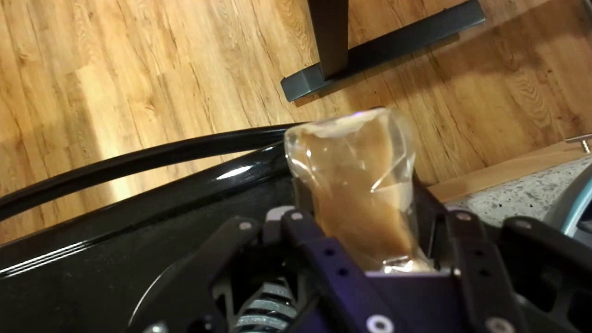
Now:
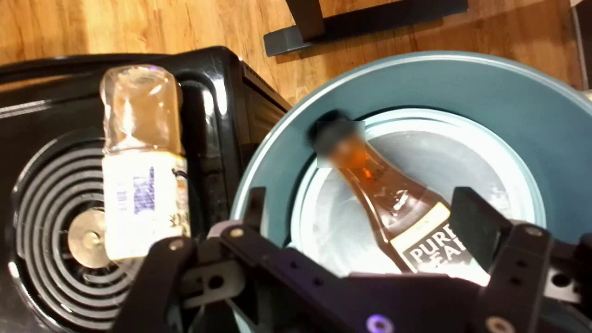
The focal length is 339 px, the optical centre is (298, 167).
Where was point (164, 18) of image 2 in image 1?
[170, 82]
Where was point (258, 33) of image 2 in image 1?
[271, 80]
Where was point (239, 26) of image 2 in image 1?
[250, 76]
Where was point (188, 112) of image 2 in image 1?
hidden
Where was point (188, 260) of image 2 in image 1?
on the gripper
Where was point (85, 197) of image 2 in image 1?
out of view
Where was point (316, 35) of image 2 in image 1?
[338, 70]
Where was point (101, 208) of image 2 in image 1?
out of view
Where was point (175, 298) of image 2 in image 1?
on the gripper
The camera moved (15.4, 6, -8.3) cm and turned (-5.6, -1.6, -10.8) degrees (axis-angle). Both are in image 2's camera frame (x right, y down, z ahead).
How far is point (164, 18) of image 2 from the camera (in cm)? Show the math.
Same point in image 1: (170, 82)
Lens distortion: small
With the camera's turn undone = (170, 82) rotated by (5.6, 1.6, 10.8) degrees = (198, 25)
Disparity in x = 198 - 164 = 34 px
Pixels from centre = 198 - 298 = -100 px
Depth = (focal length * move right - pixels from centre * move ahead) / disparity = (339 * 15.4 - (-100) * (-8.3)) / 34 = (5220.6 - 830) / 34 = 4390.6 / 34 = 129.1 cm
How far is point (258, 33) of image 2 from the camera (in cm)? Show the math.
Same point in image 1: (271, 80)
Lens distortion: small
With the camera's turn undone = (271, 80) rotated by (5.6, 1.6, 10.8) degrees = (300, 41)
Disparity in x = 300 - 258 = 42 px
Pixels from centre = 300 - 298 = 2 px
Depth = (focal length * move right - pixels from centre * move ahead) / disparity = (339 * 15.4 - 2 * (-8.3)) / 42 = (5220.6 - (-16.6)) / 42 = 5237.2 / 42 = 124.7 cm
